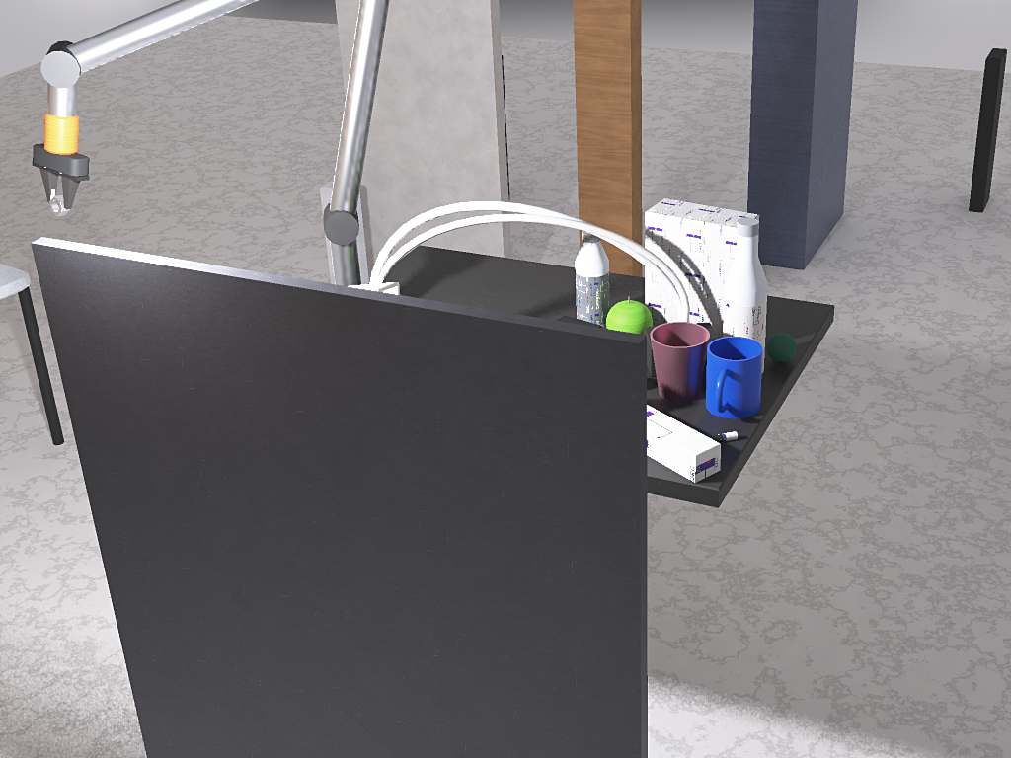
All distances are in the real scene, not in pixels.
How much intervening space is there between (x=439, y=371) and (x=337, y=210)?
2.165ft

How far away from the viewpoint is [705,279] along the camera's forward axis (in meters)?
2.052

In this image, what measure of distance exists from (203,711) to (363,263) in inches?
84.68

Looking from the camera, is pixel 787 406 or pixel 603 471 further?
pixel 787 406

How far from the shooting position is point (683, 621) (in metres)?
2.767

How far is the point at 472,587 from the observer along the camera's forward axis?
1.598 metres

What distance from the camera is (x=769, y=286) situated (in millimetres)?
4142

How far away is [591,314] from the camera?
2144mm

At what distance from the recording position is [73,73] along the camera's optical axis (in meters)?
1.930

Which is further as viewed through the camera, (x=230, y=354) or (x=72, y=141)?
(x=72, y=141)

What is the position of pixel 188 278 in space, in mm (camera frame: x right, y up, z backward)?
(-360, 114, -1577)

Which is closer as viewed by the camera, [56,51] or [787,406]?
[56,51]

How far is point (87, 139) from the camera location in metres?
5.747

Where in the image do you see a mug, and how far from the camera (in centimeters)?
[734,377], 187.9 centimeters

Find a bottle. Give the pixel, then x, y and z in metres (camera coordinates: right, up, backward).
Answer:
(592, 280), at (0.133, 0.149, -2.117)

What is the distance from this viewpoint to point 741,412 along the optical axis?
6.247 feet

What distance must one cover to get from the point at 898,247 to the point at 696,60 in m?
2.271

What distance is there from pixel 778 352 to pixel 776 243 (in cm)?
227.7

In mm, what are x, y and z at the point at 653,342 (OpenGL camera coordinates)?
(205, 50, -1931)
